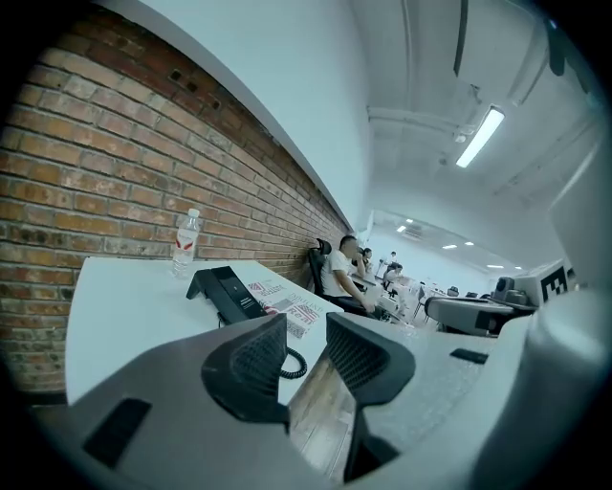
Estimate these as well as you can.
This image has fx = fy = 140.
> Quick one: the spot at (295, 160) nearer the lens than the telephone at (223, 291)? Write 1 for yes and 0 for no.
0
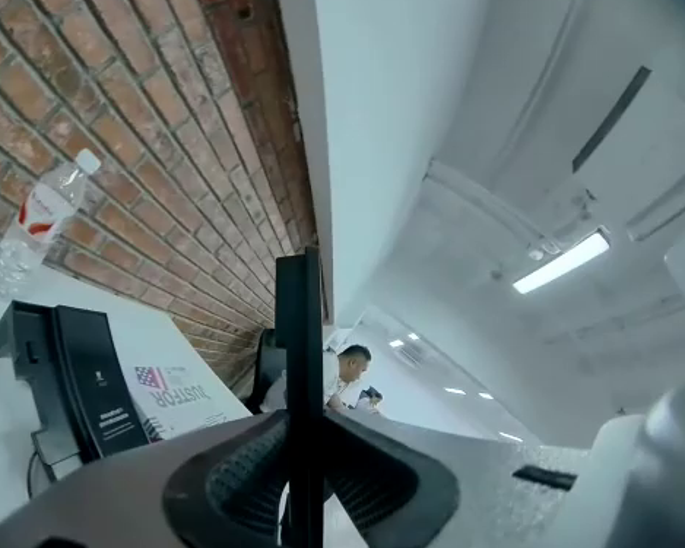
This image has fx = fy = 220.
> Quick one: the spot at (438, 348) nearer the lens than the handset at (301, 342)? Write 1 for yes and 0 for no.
0
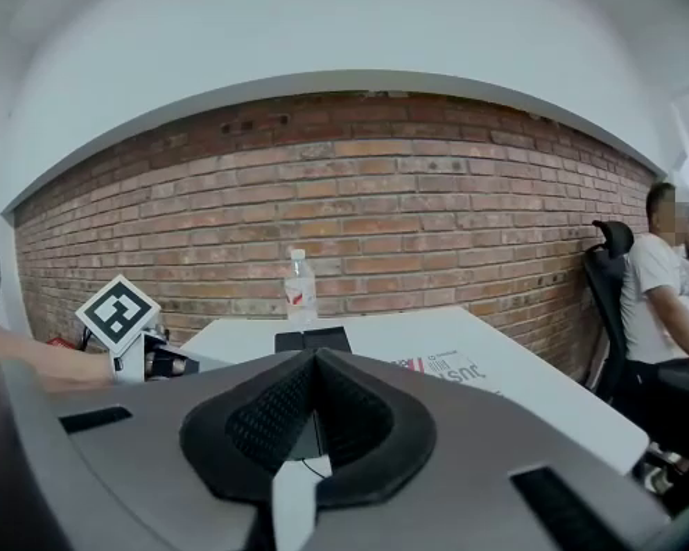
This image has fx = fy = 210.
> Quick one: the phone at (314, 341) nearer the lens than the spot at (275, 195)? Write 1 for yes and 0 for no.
1
